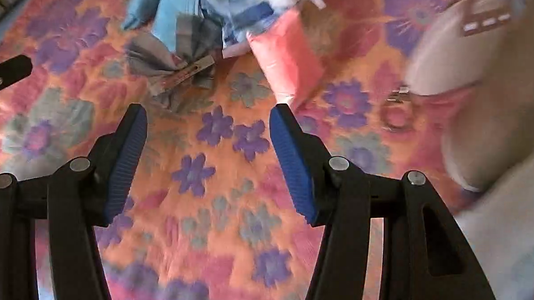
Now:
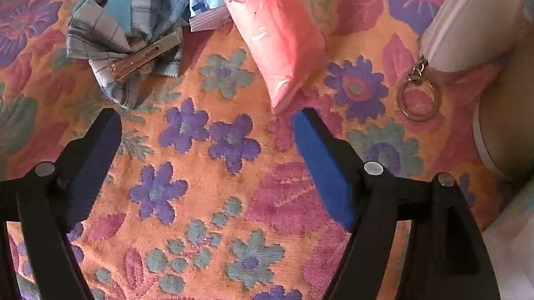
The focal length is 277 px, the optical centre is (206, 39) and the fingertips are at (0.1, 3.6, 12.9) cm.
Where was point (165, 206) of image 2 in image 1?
[198, 185]
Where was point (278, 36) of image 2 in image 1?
[285, 66]
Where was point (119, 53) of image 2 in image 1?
[168, 70]
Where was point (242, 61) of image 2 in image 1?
[260, 79]
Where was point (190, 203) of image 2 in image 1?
[217, 183]
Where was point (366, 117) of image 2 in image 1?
[352, 127]
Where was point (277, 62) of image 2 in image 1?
[284, 84]
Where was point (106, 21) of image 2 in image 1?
[158, 47]
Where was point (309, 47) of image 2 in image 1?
[310, 72]
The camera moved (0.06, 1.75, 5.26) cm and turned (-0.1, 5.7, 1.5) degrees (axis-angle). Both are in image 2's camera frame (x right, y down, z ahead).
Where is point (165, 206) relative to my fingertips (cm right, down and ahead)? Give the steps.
In image 1: (198, 185)
Lens distortion: too large to triangulate
Depth ≈ 11.9 cm
Right of the camera ≈ -2.0 cm
Down from the camera ≈ 8.3 cm
From the fingertips = (right, down, depth) - fingertips = (-2.0, 8.3, 11.9) - (0.1, 3.6, 12.9) = (-2.1, 4.7, -1.0) cm
Is that point where the fingertips would close? no
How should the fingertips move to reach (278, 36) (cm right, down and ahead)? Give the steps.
In image 1: (285, 66)
Lens distortion: small
Without the rotation = (285, 66) rotated by (0.1, -5.7, -1.5) degrees = (257, 63)
Disparity in y = 63 - 36 = 27 px
Pixels from centre = 63 - 39 = 24 px
Depth = (focal length × move down - pixels from centre × move ahead) / disparity = (277 × 1.75 - 24 × 5.26) / 27 = (484.75 - 126.24) / 27 = 358.51 / 27 = 13.3 cm
Right of the camera = (x - centre x) × depth / focal length = (278 - 206) × 13.3 / 277 = 3.5 cm
Down from the camera = (y - centre y) × depth / focal length = (36 - 39) × 13.3 / 277 = -0.1 cm
From the fingertips = (right, down, depth) - fingertips = (3.5, -0.1, 13.3) - (0.1, 3.6, 12.9) = (3.4, -3.7, 0.4) cm
Is that point where the fingertips would close? no
